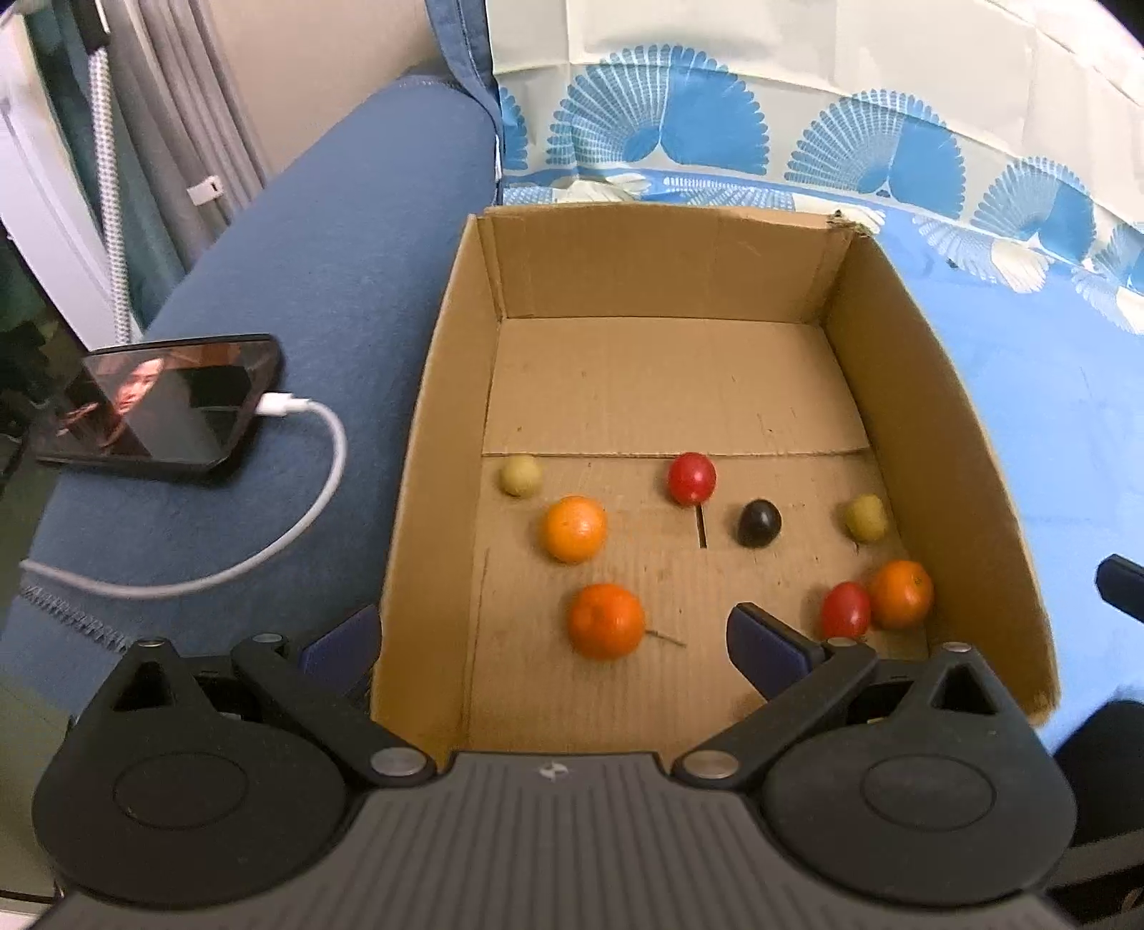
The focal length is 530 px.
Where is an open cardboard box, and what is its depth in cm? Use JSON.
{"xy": [458, 401], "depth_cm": 28.7}
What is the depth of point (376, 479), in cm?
25.5
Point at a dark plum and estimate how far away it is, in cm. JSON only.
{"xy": [758, 523], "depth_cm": 28.4}
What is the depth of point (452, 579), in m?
0.26
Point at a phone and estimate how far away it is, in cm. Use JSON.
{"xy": [158, 408], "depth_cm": 19.3}
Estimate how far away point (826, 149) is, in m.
0.49
